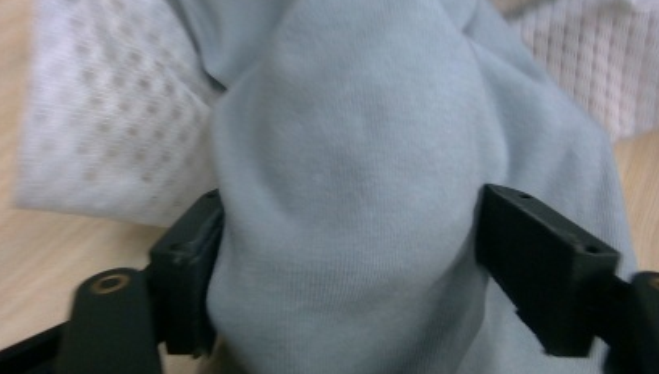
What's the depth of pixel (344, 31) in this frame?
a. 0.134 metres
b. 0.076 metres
b

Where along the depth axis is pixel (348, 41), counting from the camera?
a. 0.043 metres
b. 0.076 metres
b

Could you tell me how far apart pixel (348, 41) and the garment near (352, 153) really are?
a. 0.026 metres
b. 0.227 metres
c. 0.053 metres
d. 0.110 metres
a

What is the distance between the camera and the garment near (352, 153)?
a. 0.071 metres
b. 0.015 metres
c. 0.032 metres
a

